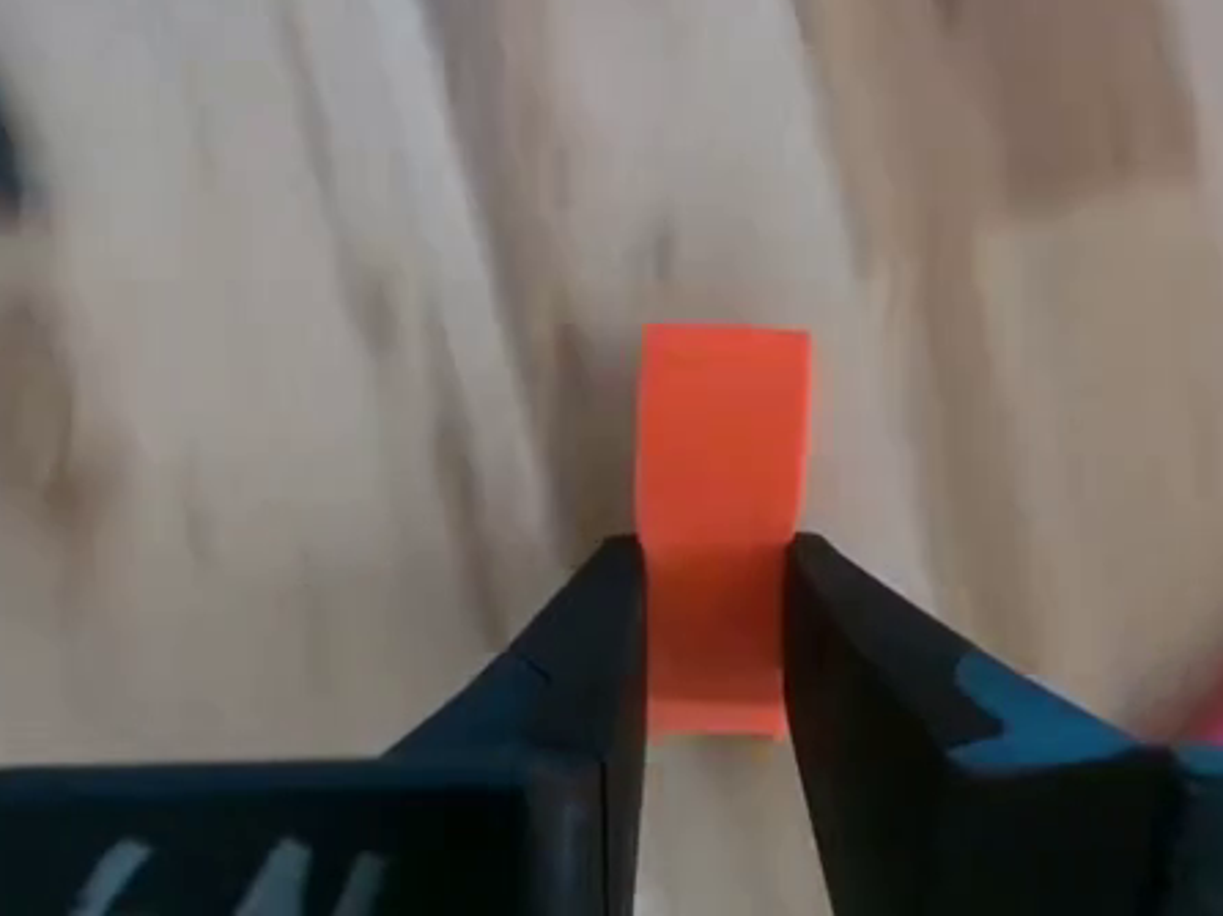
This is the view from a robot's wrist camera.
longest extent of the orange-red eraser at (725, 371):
45 mm
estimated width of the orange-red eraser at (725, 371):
17 mm
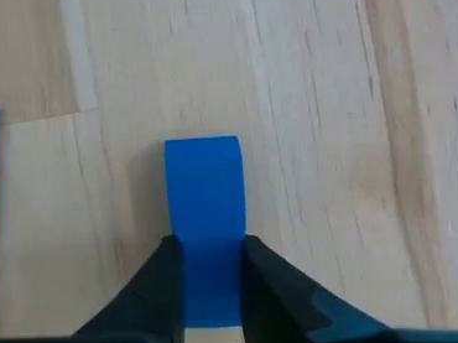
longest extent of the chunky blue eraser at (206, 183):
42 mm
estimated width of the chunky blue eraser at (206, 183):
15 mm
